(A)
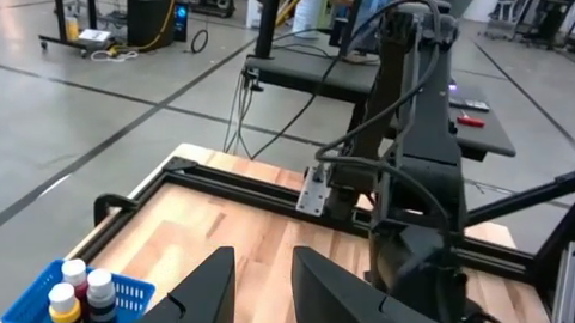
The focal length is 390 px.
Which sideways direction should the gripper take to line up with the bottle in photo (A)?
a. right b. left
b. left
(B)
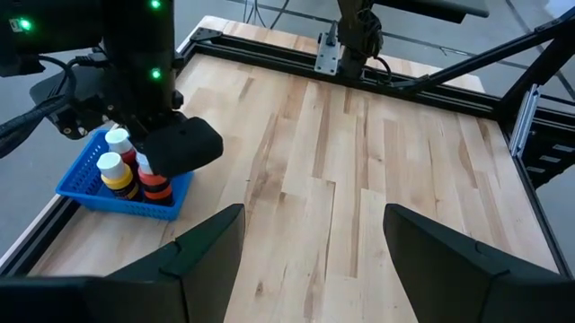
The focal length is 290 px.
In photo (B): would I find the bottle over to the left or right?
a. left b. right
a. left
